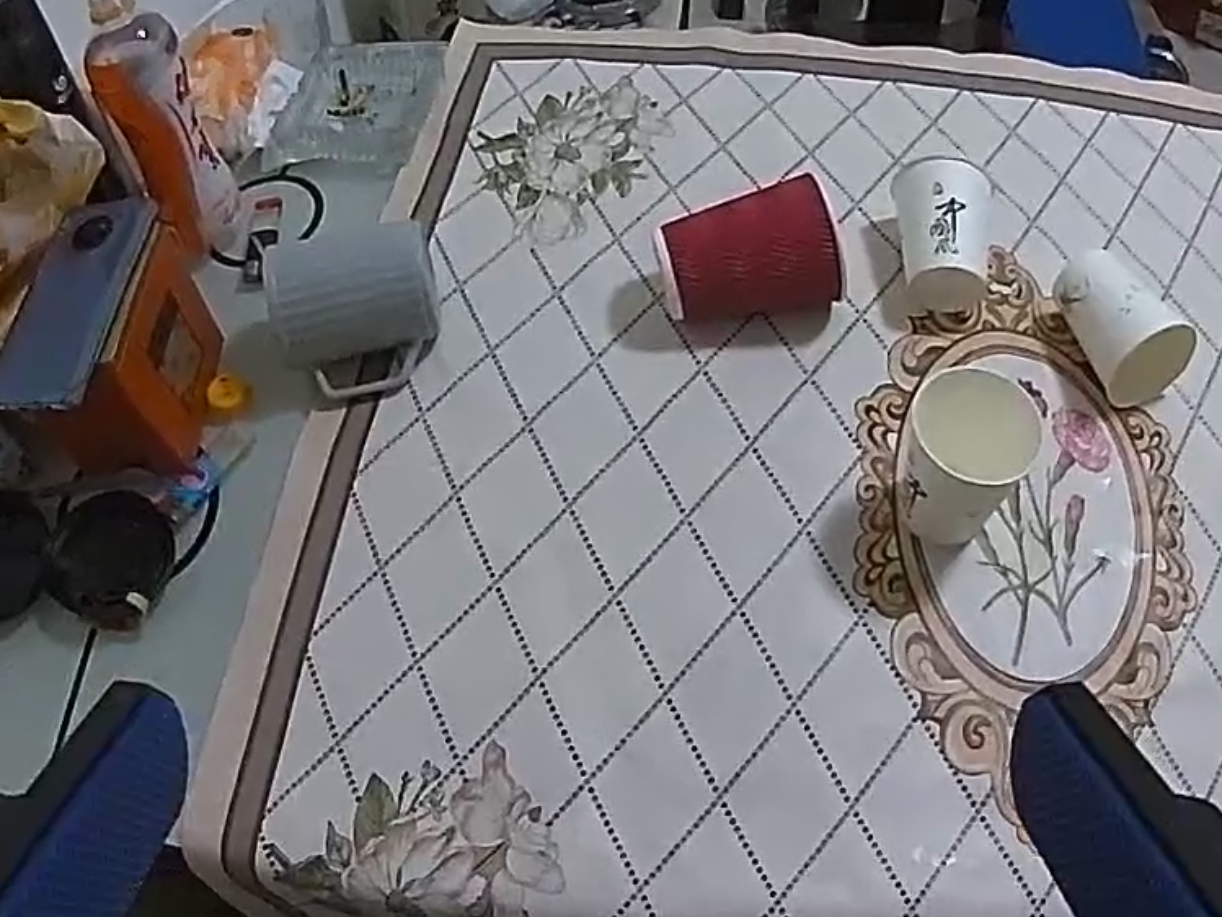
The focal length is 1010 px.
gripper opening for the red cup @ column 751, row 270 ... 4.2 inches
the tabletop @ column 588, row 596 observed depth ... 21.6 inches
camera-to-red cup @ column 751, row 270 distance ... 23.7 inches
